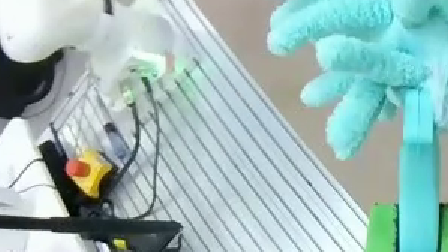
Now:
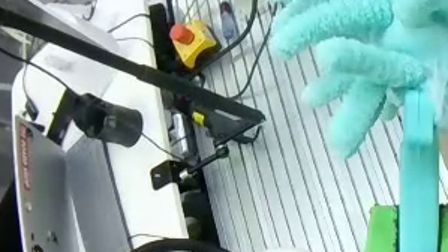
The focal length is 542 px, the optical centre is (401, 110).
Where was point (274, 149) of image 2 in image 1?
[201, 250]
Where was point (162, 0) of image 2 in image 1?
[49, 136]
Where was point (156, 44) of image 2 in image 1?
[57, 183]
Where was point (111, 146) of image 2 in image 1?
out of view
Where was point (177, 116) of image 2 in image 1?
[100, 244]
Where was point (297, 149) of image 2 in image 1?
[222, 243]
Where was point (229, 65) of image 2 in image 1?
[131, 183]
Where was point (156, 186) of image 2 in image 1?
out of view
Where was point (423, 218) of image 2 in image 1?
moved
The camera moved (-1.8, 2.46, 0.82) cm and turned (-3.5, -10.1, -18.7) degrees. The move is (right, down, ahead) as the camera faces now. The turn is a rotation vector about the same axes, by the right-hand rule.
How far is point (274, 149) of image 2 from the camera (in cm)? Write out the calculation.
Match in image 1: (201, 250)
Lens distortion: too large to triangulate
Estimated depth ≈ 101.0 cm
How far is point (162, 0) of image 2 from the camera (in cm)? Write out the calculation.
Match in image 1: (49, 136)
Lens distortion: too large to triangulate
Estimated depth ≈ 125.4 cm
